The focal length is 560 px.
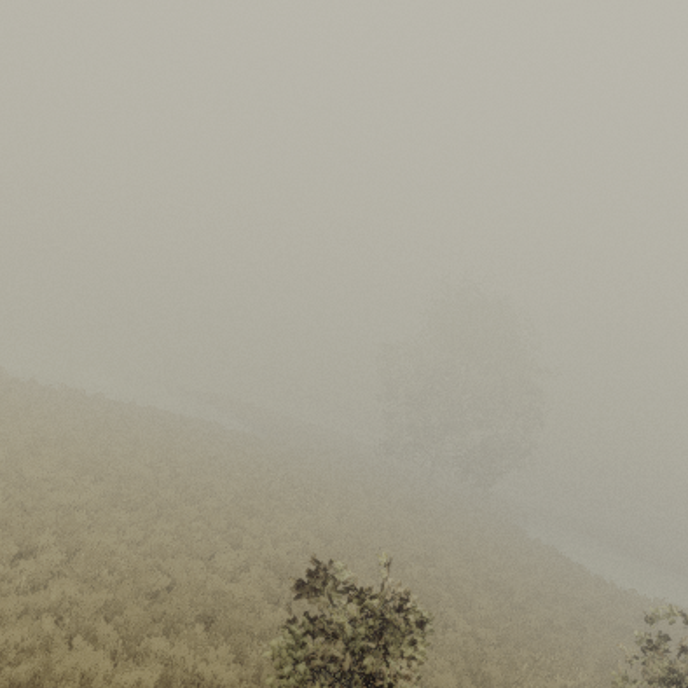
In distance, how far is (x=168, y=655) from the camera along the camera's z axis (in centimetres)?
1084

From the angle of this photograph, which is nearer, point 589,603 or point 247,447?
point 589,603

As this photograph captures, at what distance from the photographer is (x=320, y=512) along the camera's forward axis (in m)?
24.9

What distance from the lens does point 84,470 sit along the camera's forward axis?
18923 mm

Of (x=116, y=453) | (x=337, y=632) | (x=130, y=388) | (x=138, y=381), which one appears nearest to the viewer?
(x=337, y=632)

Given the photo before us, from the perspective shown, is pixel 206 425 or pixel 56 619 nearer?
pixel 56 619

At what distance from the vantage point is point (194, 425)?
34.3 metres

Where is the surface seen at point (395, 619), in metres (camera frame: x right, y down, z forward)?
(0.90, 4.43, 9.54)

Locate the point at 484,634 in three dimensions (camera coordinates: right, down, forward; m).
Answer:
(4.29, 8.59, 17.25)

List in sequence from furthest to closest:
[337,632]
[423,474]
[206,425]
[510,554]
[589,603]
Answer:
[423,474], [206,425], [510,554], [589,603], [337,632]

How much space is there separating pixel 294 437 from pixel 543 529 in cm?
2512

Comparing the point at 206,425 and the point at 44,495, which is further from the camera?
the point at 206,425

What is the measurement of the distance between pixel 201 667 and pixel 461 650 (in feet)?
28.8

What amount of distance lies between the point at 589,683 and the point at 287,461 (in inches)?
820

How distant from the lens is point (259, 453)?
3480 cm

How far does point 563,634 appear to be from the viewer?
19671 mm

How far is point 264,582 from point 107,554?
13.1 ft

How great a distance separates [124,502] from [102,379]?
29003mm
